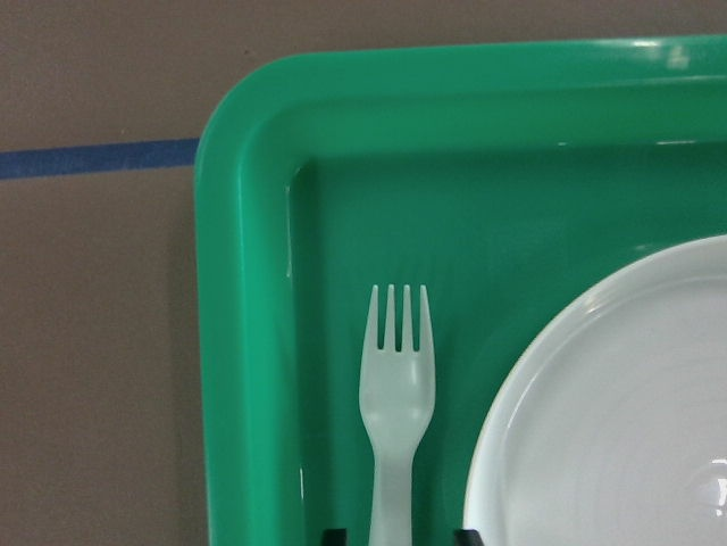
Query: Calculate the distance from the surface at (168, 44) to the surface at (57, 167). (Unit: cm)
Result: Close to 6.0 centimeters.
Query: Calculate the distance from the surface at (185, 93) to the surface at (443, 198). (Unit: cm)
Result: Close to 10.1 centimeters.
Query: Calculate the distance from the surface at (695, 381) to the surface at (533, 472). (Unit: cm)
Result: Close to 6.4 centimeters.
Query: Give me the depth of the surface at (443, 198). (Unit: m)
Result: 0.187 meters or so.
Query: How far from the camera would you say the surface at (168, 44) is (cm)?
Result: Depth: 19.2 centimeters.
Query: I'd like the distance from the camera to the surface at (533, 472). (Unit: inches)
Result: Depth: 7.1 inches.
